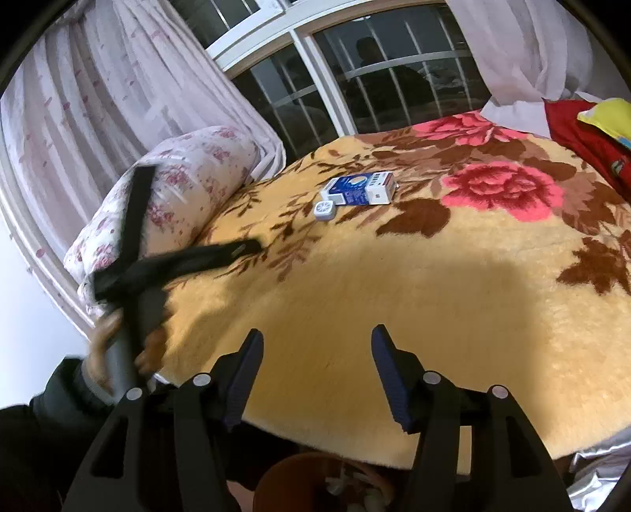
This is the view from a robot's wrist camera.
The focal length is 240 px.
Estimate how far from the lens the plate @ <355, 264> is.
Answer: I don't see the plate anywhere in the frame.
Need to know the nearer one: pixel <486, 271> or pixel <303, 186>.
Answer: It looks like pixel <486, 271> is nearer.
Do you see a floral pillow anywhere? (yes/no)
Answer: Yes
